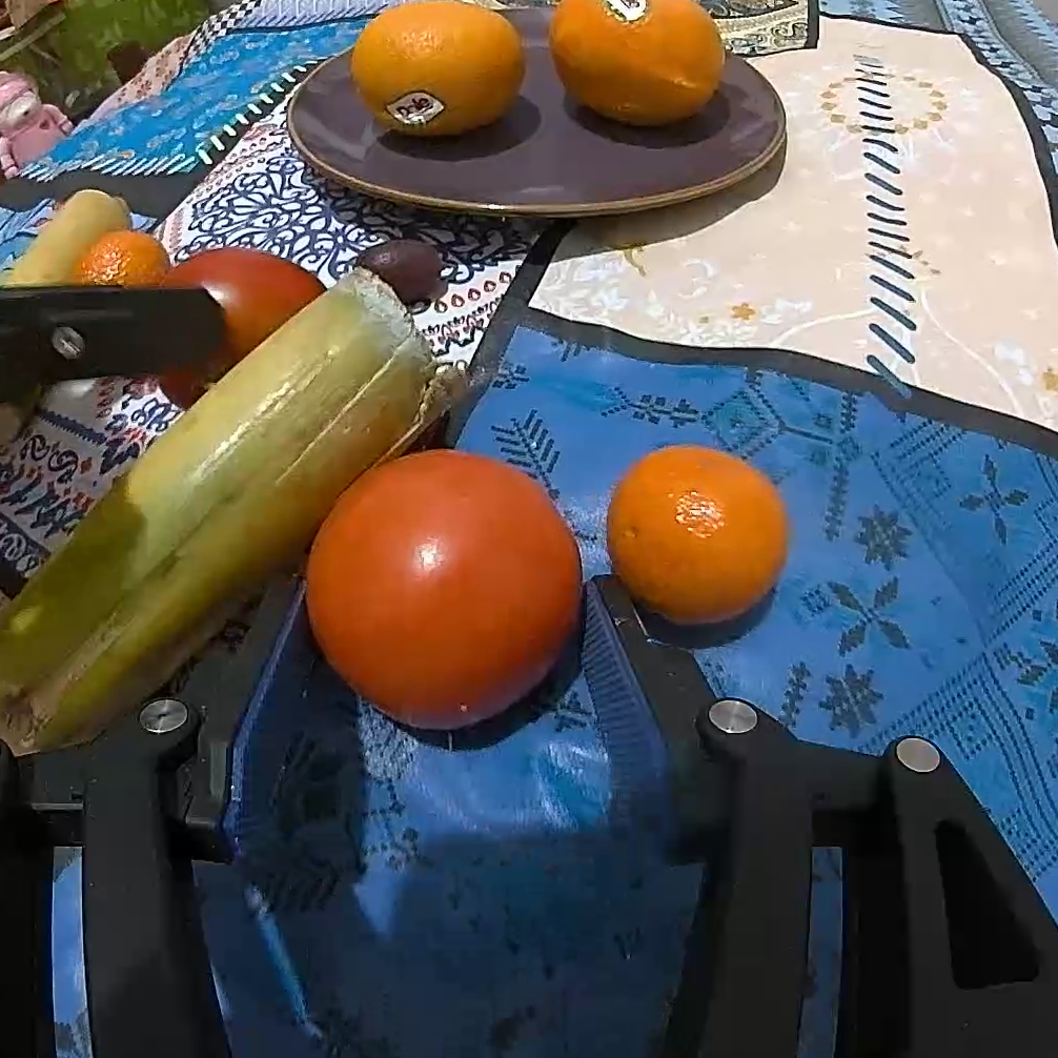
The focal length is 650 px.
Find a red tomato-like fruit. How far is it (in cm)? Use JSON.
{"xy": [446, 575], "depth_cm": 9.2}
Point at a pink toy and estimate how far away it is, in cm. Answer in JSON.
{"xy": [31, 124], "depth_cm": 78.0}
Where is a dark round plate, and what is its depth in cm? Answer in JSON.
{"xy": [551, 158], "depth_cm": 21.3}
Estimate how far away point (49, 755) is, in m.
0.066
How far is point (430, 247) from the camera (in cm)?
17.9
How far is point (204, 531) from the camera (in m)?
0.109
